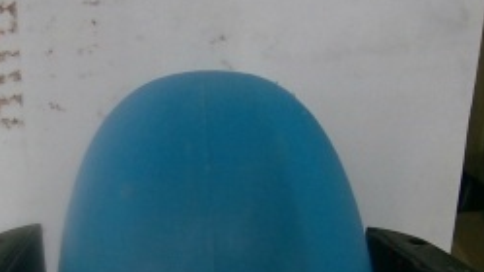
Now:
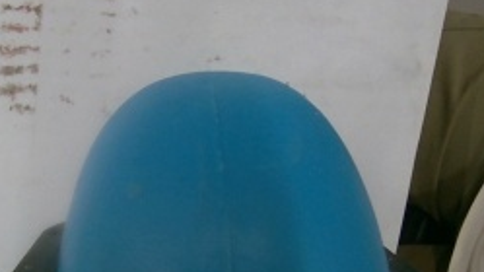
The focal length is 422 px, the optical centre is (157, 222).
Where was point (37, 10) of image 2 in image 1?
[11, 9]
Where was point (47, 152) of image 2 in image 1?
[43, 168]
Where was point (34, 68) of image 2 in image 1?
[16, 76]
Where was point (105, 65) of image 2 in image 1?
[95, 61]
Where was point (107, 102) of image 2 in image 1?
[102, 103]
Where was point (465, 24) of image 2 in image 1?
out of view
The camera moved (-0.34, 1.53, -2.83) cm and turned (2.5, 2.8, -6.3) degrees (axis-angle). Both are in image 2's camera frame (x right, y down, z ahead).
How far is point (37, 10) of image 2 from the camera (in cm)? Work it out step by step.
Match in image 1: (11, 9)
Lens distortion: small
Without the rotation = (11, 9) rotated by (-2.5, -2.8, 6.3) degrees = (14, 13)
Shift in x = 14 - 37 = -23 px
Pixels from centre = 14 - 157 = -143 px
Depth = (focal length · move right - pixels from centre · move ahead) / shift = (422 · (-0.34) - (-143) · (-2.83)) / (-23) = (-143.48 - 404.69) / (-23) = -548.17 / (-23) = 23.8 cm
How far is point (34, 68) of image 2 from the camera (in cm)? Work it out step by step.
Match in image 1: (16, 76)
Lens distortion: small
Without the rotation = (16, 76) rotated by (-2.5, -2.8, 6.3) degrees = (11, 78)
Shift in x = 11 - 34 = -23 px
Pixels from centre = 11 - 157 = -146 px
Depth = (focal length · move right - pixels from centre · move ahead) / shift = (422 · (-0.34) - (-146) · (-2.83)) / (-23) = (-143.48 - 413.18) / (-23) = -556.66 / (-23) = 24.2 cm
